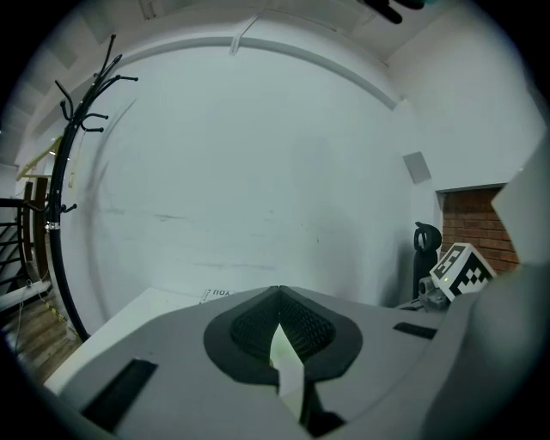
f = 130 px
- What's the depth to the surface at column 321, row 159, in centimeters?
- Roughly 51.3 cm from the viewpoint.
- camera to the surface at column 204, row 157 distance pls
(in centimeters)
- The camera is 41.2 cm from the surface at column 204, row 157.
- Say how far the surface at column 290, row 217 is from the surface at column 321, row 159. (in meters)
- Close to 0.294 m.
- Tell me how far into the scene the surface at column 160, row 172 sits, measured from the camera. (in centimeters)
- 37.4 cm.
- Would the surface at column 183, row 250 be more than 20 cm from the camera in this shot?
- yep
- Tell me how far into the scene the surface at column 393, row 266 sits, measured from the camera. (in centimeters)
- Looks like 63.9 cm.
